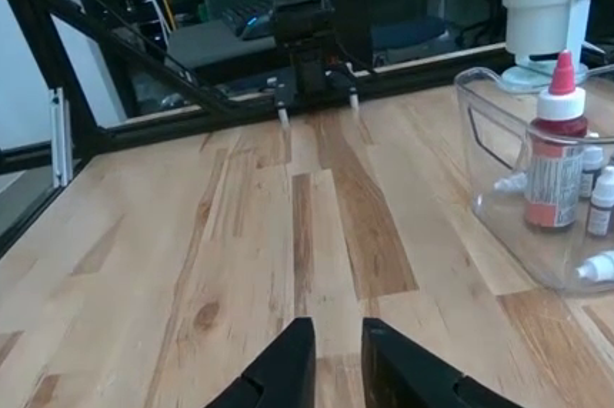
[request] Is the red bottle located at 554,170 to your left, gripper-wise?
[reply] No.
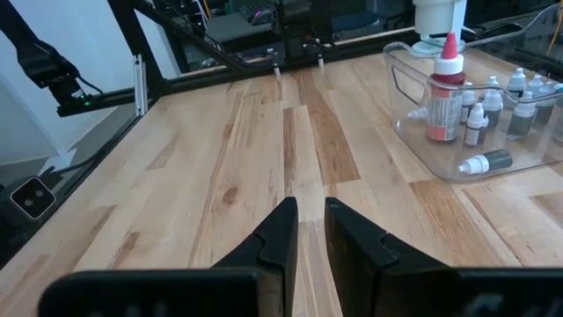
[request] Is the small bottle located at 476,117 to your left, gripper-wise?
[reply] No.
